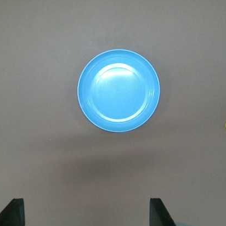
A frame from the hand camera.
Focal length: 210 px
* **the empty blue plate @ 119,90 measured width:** 19.9cm
